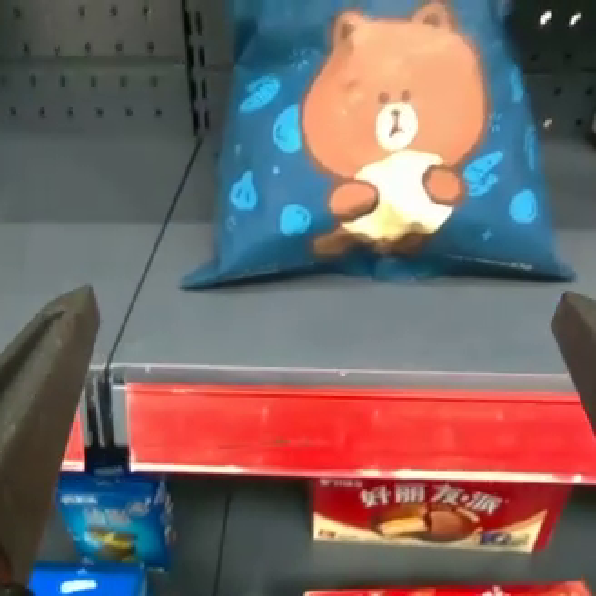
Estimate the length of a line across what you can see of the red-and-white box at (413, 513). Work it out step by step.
True span ≈ 24.1 cm
Opposite edges: (312, 511), (557, 518)
Apparent span = √((557 - 312)² + (518 - 511)²) = 245 px
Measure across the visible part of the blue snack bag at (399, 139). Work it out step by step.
True span ≈ 14.0 cm
Opposite edges: (224, 144), (537, 136)
Apparent span = √((537 - 224)² + (144 - 136)²) = 313 px
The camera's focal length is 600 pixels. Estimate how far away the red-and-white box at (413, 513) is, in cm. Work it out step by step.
Depth = focal length × true span / apparent span = 600 × 24.1 / 245 = 59.0 cm
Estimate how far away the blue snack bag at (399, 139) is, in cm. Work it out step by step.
Depth = focal length × true span / apparent span = 600 × 14.0 / 313 = 26.8 cm
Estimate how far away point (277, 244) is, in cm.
26.3
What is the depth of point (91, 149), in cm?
43.7
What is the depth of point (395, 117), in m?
0.240
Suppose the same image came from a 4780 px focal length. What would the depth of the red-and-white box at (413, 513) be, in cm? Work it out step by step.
Depth = focal length × true span / apparent span = 4780 × 24.1 / 245 = 470.2 cm
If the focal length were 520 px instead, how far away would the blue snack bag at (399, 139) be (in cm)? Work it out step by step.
Depth = focal length × true span / apparent span = 520 × 14.0 / 313 = 23.3 cm
